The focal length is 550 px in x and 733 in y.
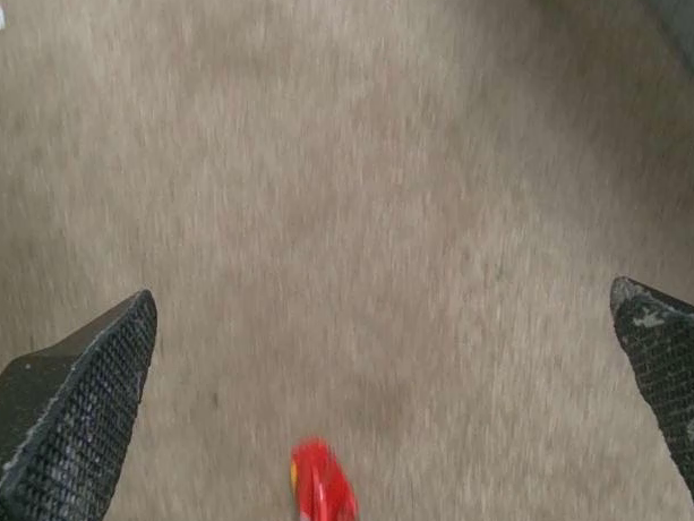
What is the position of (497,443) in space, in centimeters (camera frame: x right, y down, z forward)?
(7.2, 6.6, 26.4)

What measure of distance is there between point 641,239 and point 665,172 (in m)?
0.039

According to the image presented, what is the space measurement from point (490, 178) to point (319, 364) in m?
0.137

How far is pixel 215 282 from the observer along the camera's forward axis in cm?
28.4

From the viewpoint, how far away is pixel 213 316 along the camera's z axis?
0.905 ft

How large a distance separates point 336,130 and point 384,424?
5.41 inches

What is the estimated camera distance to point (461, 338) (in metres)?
0.286

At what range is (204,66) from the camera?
1.117 ft

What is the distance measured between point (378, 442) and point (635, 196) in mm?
196

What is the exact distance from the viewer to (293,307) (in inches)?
11.14

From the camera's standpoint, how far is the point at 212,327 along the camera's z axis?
274 mm

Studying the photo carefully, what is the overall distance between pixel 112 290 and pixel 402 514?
0.164 meters

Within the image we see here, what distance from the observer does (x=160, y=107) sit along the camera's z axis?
32.6 cm

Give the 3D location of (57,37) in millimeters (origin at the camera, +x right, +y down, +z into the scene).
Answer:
(-178, -102, 339)

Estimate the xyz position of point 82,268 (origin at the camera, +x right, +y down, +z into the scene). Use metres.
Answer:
(-0.135, 0.003, 0.279)

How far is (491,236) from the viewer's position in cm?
31.4

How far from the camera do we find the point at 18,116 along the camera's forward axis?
0.314m

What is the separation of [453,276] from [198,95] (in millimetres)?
170
